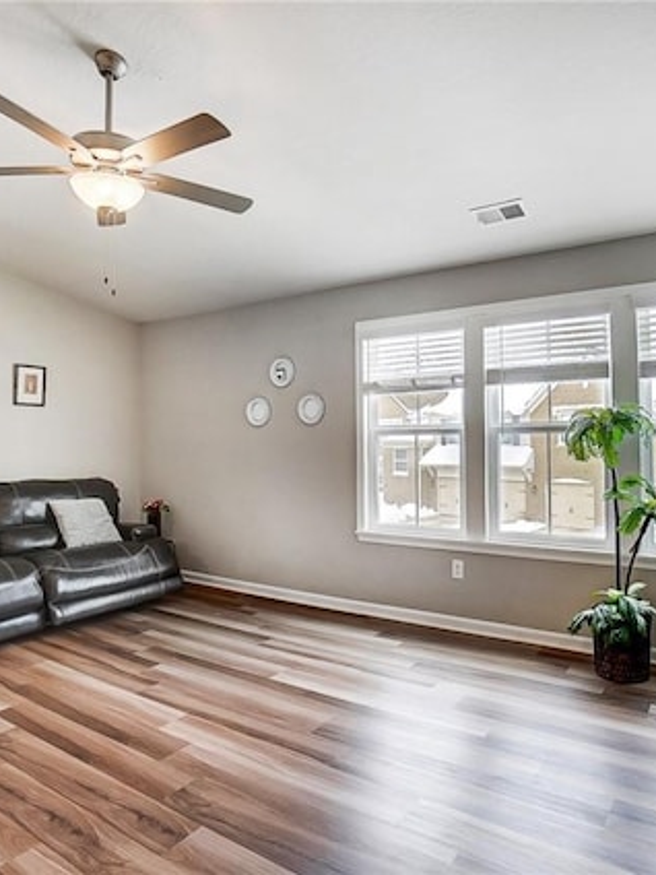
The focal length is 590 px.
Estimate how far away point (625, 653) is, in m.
3.160
